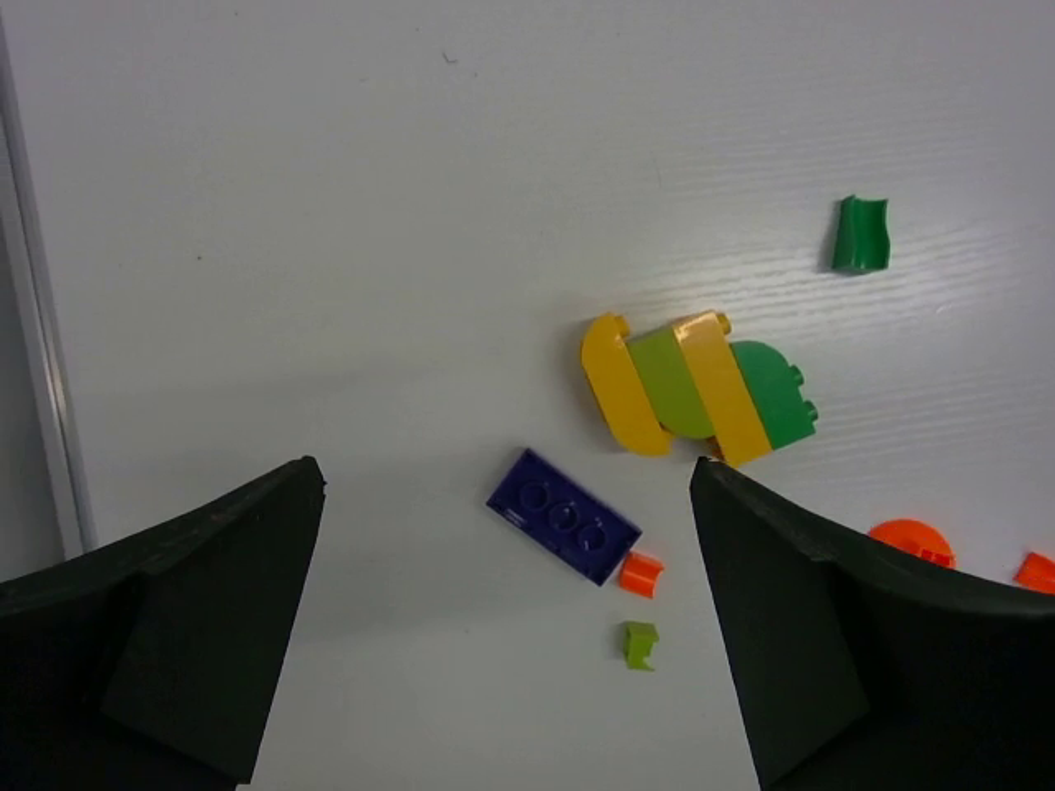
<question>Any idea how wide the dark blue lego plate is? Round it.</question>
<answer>3 cm</answer>
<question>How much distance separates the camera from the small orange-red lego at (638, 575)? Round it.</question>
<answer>29 cm</answer>
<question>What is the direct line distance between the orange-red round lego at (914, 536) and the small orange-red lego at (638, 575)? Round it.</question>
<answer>13 cm</answer>
